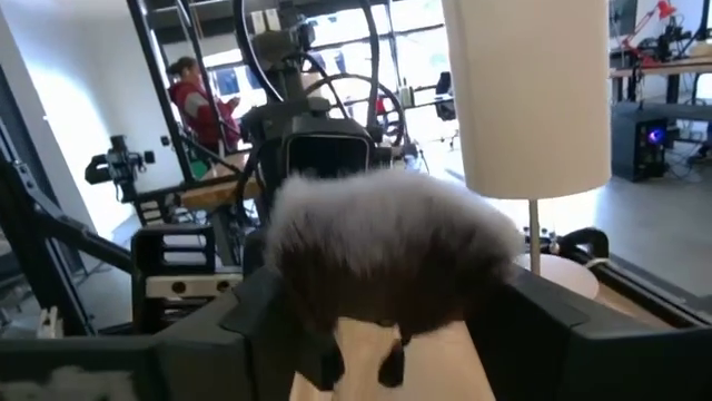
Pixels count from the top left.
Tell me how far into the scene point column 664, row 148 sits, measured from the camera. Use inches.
Roughly 110.1 inches.
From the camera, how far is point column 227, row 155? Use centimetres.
Depth: 244.4 centimetres.
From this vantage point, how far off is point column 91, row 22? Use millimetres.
That's 3257 millimetres.
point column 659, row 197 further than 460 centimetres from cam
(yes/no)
No.
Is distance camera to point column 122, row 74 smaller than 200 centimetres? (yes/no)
No.
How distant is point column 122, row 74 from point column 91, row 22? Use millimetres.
About 490 millimetres.
